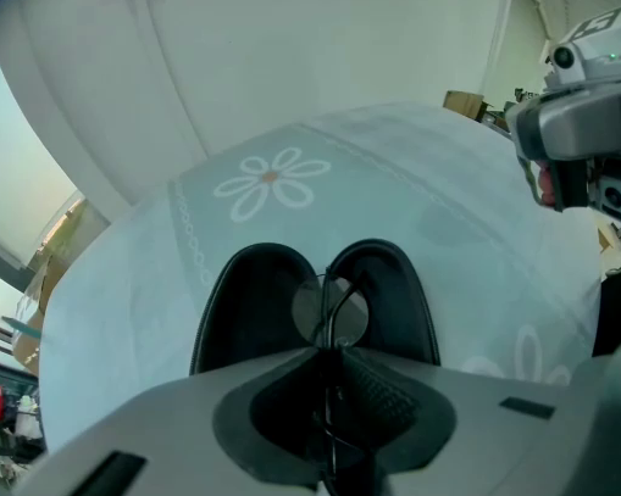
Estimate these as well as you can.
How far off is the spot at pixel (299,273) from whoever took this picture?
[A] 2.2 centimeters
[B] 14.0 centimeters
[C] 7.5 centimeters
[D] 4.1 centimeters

B

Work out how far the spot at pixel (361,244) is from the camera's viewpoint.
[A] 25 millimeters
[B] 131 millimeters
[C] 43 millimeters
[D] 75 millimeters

B

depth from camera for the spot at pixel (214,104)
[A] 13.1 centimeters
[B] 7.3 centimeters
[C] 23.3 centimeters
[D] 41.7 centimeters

D

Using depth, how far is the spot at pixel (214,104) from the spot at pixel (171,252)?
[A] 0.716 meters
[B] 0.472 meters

B

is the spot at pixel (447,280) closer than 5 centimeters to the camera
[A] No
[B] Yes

A

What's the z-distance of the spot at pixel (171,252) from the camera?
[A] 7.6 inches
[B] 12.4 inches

A

